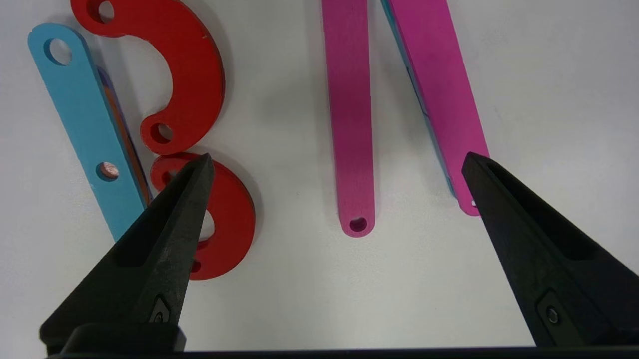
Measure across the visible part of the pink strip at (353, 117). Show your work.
Physical size ≈ 1.9 cm
Opposite edges: (331, 119), (371, 117)
Size in pixels = √((371 − 331)² + (119 − 117)²) = 40 px
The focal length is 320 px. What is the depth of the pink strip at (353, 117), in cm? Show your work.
Depth = focal length × physical size / size in pixels = 320 × 1.9 / 40 = 15.2 cm
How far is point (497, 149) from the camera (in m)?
0.163
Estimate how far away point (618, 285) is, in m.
0.067
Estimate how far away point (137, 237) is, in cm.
8.1
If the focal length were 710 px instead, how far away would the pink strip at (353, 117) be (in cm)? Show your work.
Depth = focal length × physical size / size in pixels = 710 × 1.9 / 40 = 33.7 cm
